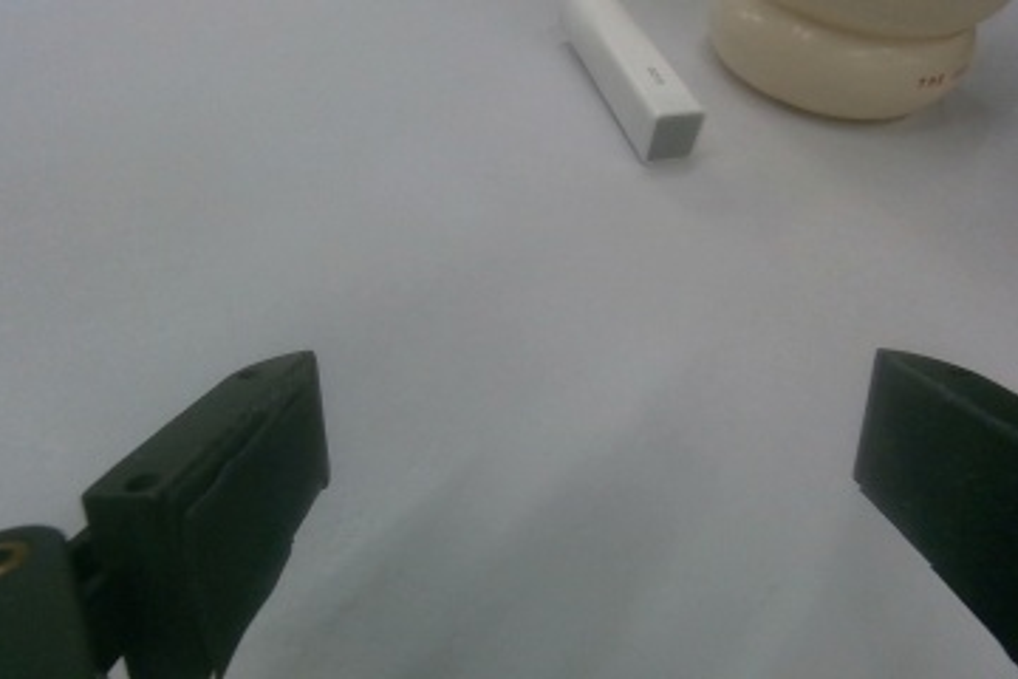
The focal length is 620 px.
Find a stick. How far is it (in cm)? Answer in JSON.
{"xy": [634, 77], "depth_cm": 20.7}
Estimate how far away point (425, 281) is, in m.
0.169
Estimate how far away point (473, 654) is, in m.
0.113
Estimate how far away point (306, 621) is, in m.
0.114
